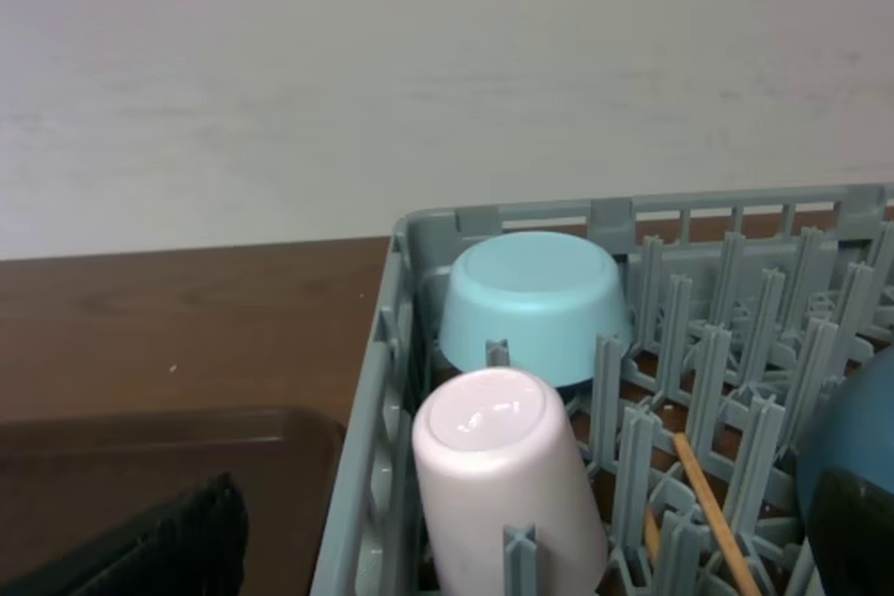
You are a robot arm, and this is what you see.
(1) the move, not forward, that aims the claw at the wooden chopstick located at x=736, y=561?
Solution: 10 cm to the right, 13 cm down
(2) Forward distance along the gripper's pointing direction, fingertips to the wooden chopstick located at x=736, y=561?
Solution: Around 11 cm
